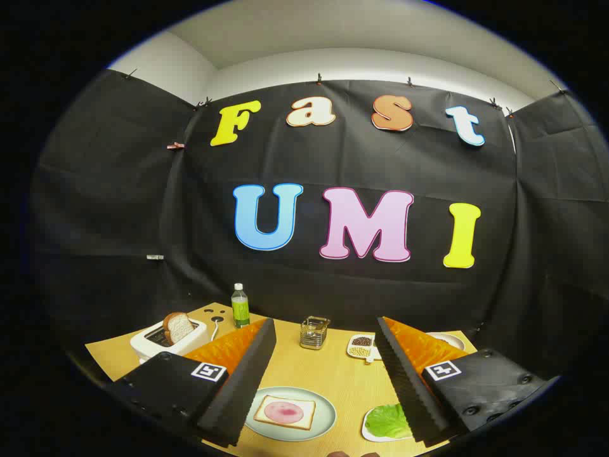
How far is pixel (387, 87) from me, looking through this camera? (Unit: cm) A rough figure will do. Don't use digits.
Eighty-two centimetres
How far is the counter near (324, 368) from me, looking through this camera? (Unit: cm) A rough figure will do. Don't use digits.
Forty-eight centimetres
How far is pixel (290, 215) from me, looking through this camera? (Unit: cm) A rough figure will do. Don't use digits.
Eighty-eight centimetres
How far is pixel (209, 136) from me, looking through this camera? (Unit: cm) A rough figure will do. Don't use digits.
One hundred eight centimetres
How far is pixel (379, 84) from me, looking through this camera? (Unit: cm) A rough figure will do. Don't use digits.
Eighty-three centimetres
